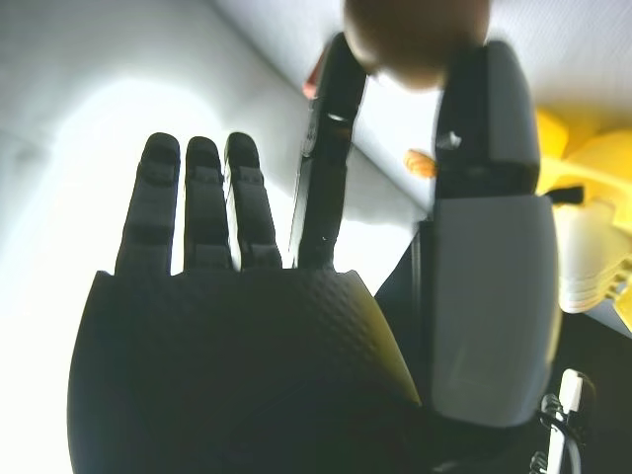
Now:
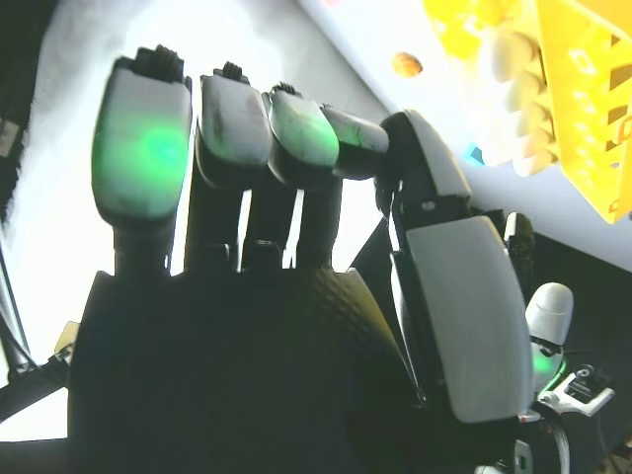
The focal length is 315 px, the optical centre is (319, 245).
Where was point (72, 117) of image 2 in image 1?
out of view
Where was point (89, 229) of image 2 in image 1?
[14, 371]
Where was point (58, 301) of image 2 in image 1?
out of view
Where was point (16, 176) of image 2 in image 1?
out of view
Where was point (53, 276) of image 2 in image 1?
out of view
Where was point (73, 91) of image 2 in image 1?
out of view
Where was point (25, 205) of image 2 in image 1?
out of view
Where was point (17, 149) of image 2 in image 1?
out of view
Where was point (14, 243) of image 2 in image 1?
out of view
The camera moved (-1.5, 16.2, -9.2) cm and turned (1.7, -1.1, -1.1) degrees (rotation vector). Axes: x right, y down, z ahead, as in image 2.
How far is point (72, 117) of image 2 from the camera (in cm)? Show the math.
In image 1: out of view, so can't triangulate
Estimated depth ≈ 36.9 cm
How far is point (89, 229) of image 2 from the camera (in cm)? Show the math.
In image 1: (14, 371)
Lens distortion: too large to triangulate
Estimated depth ≈ 41.6 cm
